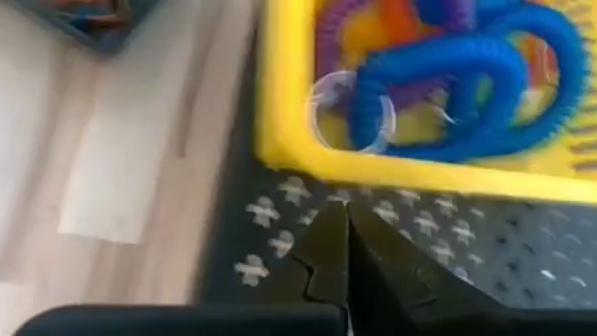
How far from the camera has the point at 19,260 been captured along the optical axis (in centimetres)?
21.2

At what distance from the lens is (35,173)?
0.723 feet

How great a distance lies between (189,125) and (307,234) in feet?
0.61

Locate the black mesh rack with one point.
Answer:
[514, 256]

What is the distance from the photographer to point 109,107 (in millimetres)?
239

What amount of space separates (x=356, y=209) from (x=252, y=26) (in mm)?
213

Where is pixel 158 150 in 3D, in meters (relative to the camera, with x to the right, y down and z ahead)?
(-0.079, -0.010, 0.245)

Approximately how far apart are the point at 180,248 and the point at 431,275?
0.19 m

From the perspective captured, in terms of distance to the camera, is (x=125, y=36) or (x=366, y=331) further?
(x=125, y=36)

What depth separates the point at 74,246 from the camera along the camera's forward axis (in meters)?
0.22

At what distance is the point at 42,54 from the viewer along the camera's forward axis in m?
0.23

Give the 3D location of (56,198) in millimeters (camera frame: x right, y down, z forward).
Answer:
(-122, 15, 222)

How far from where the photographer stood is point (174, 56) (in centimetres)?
25.8

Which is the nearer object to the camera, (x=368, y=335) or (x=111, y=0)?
(x=368, y=335)

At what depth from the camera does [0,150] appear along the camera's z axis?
216 millimetres

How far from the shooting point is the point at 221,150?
25.9 centimetres

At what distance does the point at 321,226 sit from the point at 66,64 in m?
0.21

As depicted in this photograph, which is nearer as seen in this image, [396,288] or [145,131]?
[396,288]
